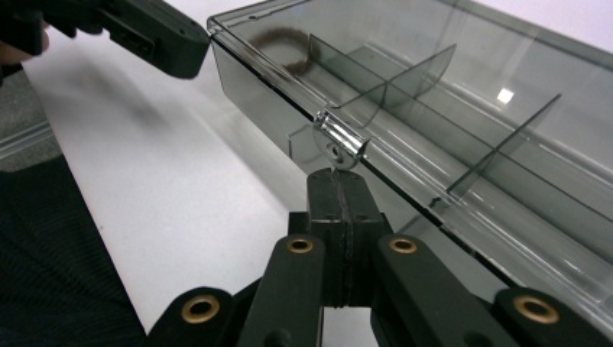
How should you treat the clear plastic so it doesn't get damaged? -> Gently, without forcing or scratching it
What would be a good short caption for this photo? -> Gripper at a clear compartment box's latch
Which of the box at (434, 93) and the surface at (357, 208) is at the front, depth-wise? -> The surface at (357, 208).
distance camera the surface at (133, 164)
[mm] -> 161 mm.
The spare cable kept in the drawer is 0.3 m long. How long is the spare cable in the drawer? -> 0.3 m
Tell me which of the surface at (356, 310) and the surface at (356, 242) sits nearer to the lens. -> The surface at (356, 242).
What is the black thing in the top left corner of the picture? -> Part of another gripper or tool
